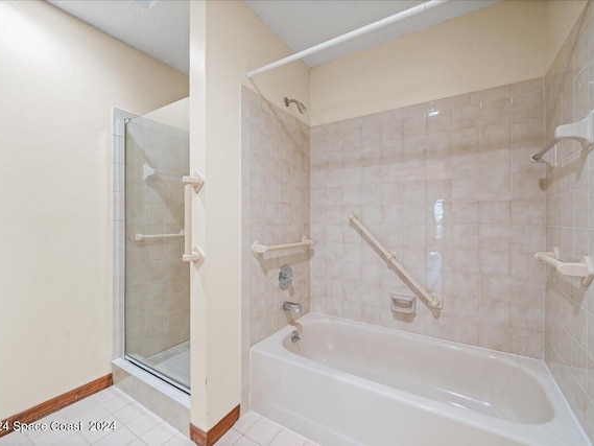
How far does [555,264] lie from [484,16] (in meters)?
1.51

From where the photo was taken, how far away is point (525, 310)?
1.43 meters

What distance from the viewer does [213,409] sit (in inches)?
51.7

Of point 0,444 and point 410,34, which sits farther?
point 410,34

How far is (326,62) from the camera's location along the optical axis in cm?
205

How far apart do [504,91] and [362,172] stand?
0.95 metres

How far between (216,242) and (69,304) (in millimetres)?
1137

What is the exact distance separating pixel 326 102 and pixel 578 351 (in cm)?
206

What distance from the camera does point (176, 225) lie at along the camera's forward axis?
6.47ft

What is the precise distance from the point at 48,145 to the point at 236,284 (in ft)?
4.63

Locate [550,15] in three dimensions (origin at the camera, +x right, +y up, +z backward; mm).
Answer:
(1341, 1096, -1296)

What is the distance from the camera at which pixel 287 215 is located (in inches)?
74.0

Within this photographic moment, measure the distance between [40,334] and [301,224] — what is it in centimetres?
174

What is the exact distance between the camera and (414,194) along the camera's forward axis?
173 cm

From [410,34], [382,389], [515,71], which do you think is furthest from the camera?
[410,34]

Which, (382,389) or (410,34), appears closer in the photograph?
(382,389)

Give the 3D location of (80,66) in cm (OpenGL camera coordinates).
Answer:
(-142, 103, -170)

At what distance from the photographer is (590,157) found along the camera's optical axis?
0.92 m

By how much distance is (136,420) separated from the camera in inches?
58.3

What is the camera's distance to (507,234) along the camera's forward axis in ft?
4.80

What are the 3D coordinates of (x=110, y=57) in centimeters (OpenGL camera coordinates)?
(-133, 118, -185)

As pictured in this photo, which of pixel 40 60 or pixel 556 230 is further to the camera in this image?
pixel 40 60

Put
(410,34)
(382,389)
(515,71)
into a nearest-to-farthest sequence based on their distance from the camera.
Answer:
(382,389) → (515,71) → (410,34)
